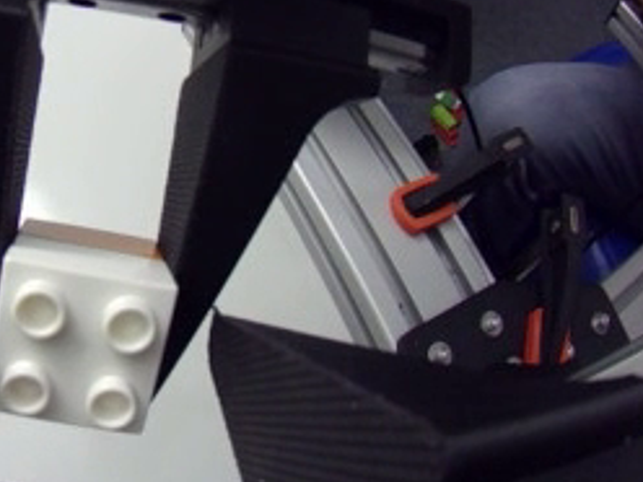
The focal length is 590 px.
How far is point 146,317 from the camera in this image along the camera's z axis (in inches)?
3.84

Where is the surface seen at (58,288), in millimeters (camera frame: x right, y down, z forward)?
(-44, 9, 93)

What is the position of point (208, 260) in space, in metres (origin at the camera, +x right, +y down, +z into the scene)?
(-0.021, 0.004, 0.110)

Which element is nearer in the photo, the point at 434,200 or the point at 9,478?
the point at 9,478

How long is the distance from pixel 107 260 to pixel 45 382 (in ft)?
0.086

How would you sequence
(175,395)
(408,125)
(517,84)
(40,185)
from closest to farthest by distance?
(175,395)
(40,185)
(517,84)
(408,125)

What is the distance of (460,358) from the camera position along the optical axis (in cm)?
30.7

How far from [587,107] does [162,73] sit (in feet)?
1.832

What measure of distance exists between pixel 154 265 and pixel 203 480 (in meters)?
0.213

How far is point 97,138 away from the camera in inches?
14.05

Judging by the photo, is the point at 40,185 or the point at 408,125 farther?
the point at 408,125

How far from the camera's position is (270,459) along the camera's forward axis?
0.083m

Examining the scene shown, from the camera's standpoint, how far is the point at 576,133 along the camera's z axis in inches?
27.63

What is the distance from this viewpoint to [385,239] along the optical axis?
0.334 m

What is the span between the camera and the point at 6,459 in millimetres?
258

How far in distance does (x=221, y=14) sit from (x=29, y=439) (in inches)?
9.94

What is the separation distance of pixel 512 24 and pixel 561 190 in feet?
3.921

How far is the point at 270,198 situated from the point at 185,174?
0.067 ft

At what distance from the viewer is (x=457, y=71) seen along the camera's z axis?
13.5 cm

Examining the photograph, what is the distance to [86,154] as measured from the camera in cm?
35.0

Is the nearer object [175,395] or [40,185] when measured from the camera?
[175,395]

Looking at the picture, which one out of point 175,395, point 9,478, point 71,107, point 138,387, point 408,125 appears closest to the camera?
point 138,387

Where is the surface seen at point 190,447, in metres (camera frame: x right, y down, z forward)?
(-0.062, 0.109, 0.292)
